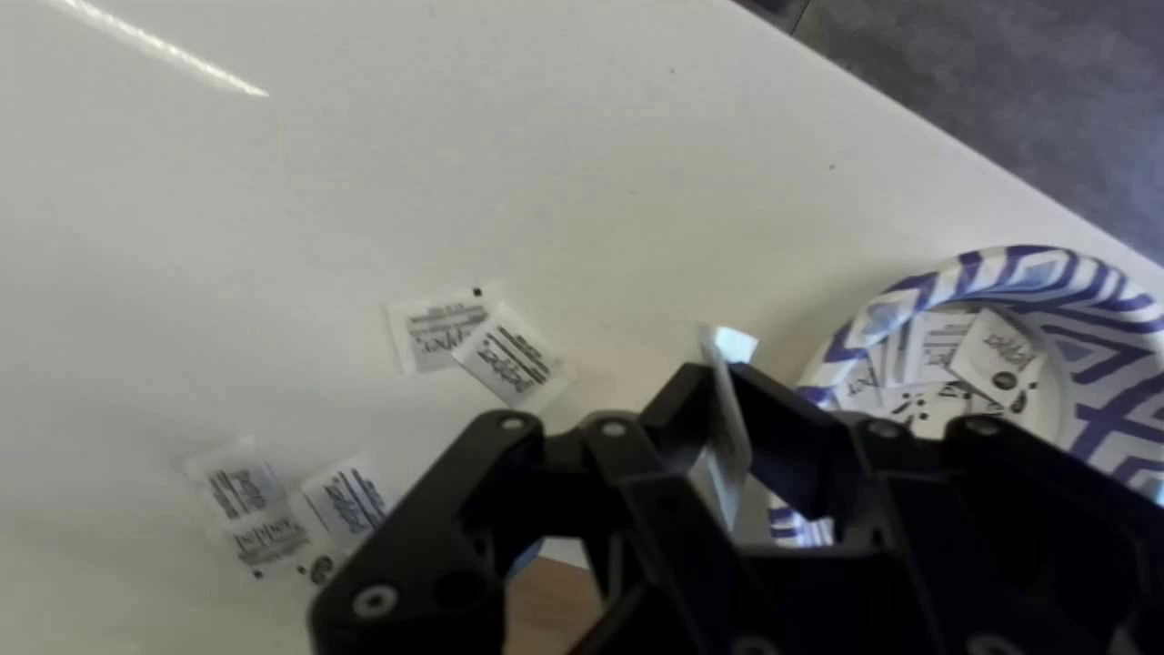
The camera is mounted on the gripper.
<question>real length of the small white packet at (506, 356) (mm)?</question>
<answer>37</answer>
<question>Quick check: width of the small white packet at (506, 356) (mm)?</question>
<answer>26</answer>
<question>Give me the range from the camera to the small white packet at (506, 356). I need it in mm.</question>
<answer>233</answer>
